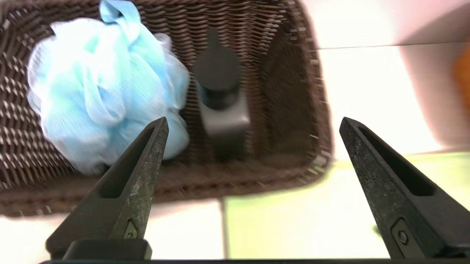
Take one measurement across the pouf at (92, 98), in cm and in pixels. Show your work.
Actual span ~ 12.6 cm
Edge pixels: (39, 124), (177, 59)
Span in pixels = sqrt((177 - 39)**2 + (124 - 59)**2) = 153 px
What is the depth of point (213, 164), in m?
0.27
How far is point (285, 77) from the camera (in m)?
0.25
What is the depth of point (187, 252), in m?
0.25
